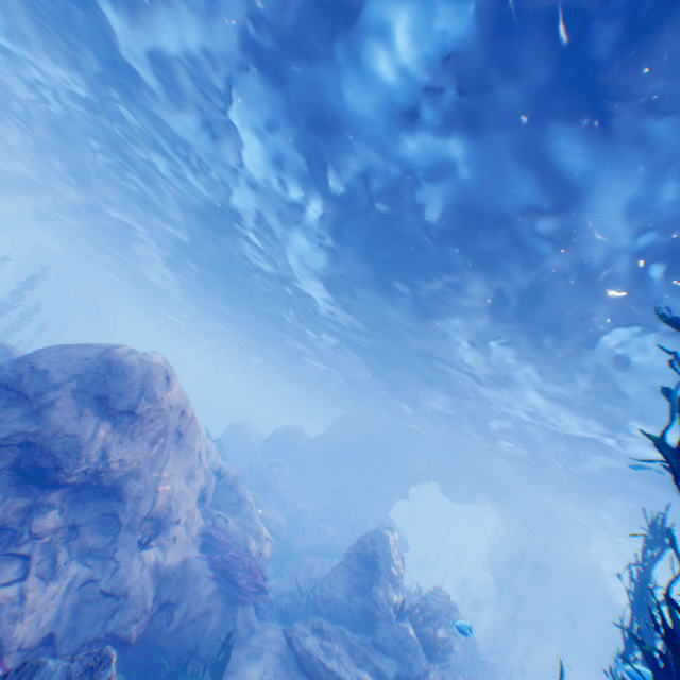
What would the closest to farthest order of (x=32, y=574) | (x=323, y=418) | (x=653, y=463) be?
(x=32, y=574) → (x=653, y=463) → (x=323, y=418)

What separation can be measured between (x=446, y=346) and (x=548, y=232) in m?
7.83

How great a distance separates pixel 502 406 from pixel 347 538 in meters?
16.7

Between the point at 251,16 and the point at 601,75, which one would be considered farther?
the point at 251,16

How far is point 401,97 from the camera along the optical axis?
7.75 m

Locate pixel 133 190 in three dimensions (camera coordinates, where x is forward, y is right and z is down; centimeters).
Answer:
(1775, -1079, -779)

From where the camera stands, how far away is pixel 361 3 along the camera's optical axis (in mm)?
6660

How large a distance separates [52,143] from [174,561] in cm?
2115

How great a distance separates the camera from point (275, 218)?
13.9m

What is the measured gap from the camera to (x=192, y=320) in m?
35.9

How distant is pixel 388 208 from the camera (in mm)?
10664

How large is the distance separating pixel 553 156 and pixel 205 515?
46.3 feet

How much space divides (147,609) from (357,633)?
243 inches

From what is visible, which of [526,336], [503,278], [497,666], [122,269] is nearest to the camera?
[503,278]

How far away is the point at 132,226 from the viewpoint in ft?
72.2

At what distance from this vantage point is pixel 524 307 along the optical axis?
1145 centimetres

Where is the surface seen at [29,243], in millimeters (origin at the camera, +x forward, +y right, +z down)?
(43312, -39590, -12249)

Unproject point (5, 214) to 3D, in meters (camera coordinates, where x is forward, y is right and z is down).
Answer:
(35.72, -35.10, -13.23)

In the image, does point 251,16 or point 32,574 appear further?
point 251,16

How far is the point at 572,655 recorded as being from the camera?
24156mm

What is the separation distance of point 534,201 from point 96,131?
17.6 metres

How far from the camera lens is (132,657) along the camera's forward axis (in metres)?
7.36

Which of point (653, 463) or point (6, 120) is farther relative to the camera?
point (6, 120)
